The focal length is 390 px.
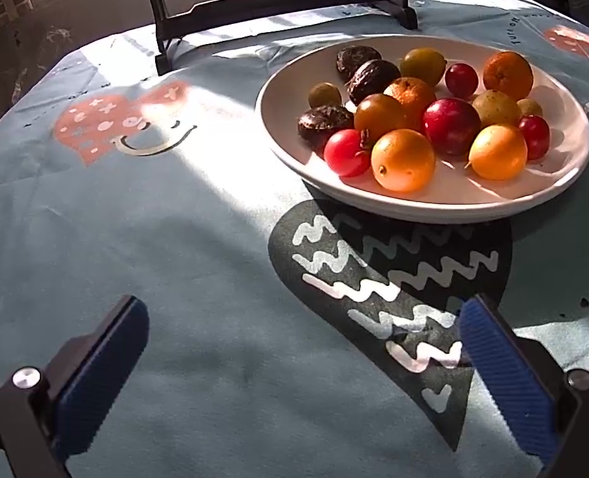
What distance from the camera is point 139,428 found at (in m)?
0.157

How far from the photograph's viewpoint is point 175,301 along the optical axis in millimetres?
205

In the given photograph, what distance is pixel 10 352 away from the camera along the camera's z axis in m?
0.186

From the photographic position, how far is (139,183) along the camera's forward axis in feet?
0.918

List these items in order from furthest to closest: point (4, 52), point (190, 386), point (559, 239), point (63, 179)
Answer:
point (4, 52) → point (63, 179) → point (559, 239) → point (190, 386)

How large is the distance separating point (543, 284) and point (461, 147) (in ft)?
0.344

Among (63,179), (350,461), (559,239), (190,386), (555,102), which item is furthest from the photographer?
(63,179)

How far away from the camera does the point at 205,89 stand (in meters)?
0.373

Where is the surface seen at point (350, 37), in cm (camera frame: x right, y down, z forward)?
(7.0, -24.9, 43.2)

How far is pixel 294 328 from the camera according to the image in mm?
188

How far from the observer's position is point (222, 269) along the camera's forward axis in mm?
217

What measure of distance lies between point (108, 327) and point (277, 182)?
0.183 meters

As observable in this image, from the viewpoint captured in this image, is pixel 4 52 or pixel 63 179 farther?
pixel 4 52

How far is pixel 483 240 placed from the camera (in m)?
0.207

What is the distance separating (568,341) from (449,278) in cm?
7.5

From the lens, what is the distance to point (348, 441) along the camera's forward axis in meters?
0.147

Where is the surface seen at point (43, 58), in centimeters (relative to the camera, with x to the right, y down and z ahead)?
(-74.0, -49.5, 86.1)

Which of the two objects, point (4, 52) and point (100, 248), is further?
point (4, 52)

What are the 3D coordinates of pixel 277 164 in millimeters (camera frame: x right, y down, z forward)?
(-12, -54, 275)

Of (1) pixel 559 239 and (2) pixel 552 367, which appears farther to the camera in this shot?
(1) pixel 559 239

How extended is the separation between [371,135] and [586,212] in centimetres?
15.5

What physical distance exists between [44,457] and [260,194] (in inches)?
8.62

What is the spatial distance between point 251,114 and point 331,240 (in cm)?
16.2
